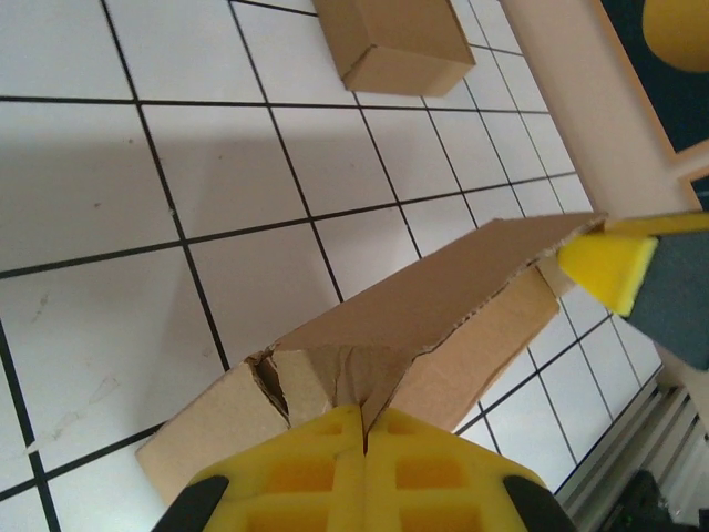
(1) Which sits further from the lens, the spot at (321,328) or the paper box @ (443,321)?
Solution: The spot at (321,328).
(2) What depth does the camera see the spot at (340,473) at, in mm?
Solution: Approximately 65 mm.
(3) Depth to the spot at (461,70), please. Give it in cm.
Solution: 46.0 cm or so.
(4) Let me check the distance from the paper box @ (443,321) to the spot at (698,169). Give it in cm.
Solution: It comes to 66.3 cm.
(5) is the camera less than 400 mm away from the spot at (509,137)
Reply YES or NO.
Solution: NO
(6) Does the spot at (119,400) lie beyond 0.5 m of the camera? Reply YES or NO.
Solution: NO
